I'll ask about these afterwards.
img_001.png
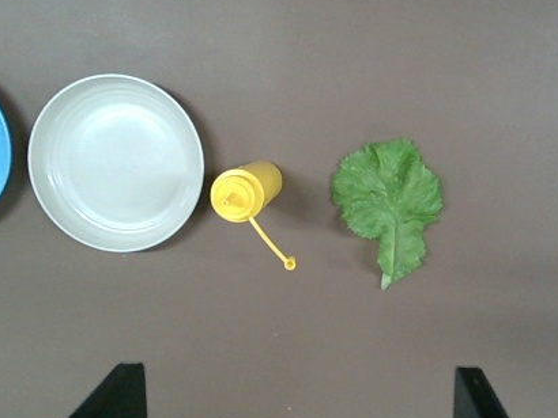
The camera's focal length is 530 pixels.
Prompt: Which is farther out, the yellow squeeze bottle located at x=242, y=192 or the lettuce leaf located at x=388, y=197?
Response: the lettuce leaf

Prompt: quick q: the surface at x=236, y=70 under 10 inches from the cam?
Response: no

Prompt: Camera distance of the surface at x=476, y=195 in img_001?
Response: ~22.7 inches

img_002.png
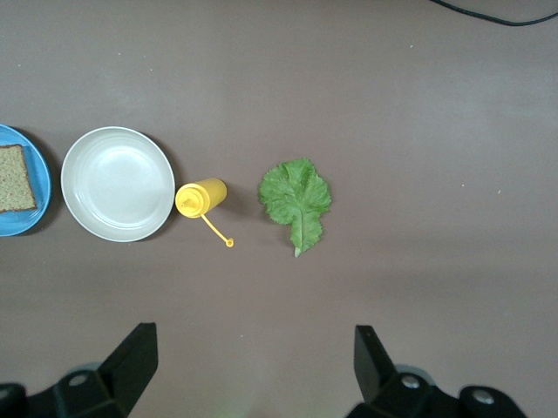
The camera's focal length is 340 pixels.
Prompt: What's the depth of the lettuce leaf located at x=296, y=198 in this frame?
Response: ~22.8 inches

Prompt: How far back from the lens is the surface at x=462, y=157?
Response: ~22.6 inches

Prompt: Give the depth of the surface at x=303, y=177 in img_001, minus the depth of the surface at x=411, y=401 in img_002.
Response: 20.0 inches

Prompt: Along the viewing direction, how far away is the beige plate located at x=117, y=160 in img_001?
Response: ~24.6 inches

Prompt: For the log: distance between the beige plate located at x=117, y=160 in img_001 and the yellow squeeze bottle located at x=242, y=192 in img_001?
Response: ~9.1 inches

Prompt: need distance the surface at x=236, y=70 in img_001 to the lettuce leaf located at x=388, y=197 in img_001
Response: ~8.7 inches

